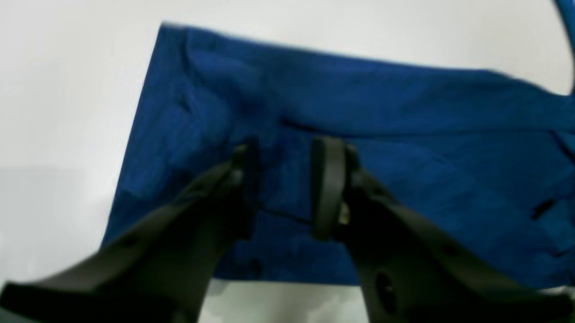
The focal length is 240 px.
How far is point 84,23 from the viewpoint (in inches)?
5.17

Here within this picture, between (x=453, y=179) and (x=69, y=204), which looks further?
(x=453, y=179)

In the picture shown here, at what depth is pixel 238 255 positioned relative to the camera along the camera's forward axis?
0.554 ft

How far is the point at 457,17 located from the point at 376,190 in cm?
23.6

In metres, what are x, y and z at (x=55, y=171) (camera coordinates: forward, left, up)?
(0.132, 0.130, -0.004)

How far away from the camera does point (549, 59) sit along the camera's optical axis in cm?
27.9

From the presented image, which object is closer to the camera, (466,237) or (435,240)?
(435,240)

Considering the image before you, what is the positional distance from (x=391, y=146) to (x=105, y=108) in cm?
20.1

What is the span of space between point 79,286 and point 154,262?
14mm

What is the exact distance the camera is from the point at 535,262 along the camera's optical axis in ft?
0.795

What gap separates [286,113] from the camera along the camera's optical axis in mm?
173

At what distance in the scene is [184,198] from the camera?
0.082 meters

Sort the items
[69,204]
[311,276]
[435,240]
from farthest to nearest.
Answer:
[311,276] > [69,204] > [435,240]

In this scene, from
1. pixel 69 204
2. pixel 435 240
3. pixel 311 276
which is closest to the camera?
pixel 435 240

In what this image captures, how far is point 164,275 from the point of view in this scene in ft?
0.207

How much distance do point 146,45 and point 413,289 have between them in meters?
0.175

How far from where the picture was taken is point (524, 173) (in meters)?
0.247

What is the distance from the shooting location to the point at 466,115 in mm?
228

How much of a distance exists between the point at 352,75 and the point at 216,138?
11.4 cm

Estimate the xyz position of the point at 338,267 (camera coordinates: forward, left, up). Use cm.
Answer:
(19.4, -3.6, -8.3)

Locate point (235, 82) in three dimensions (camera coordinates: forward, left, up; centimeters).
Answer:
(15.6, 3.6, 5.2)

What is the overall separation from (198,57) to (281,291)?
17.5 cm

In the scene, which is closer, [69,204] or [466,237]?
[69,204]
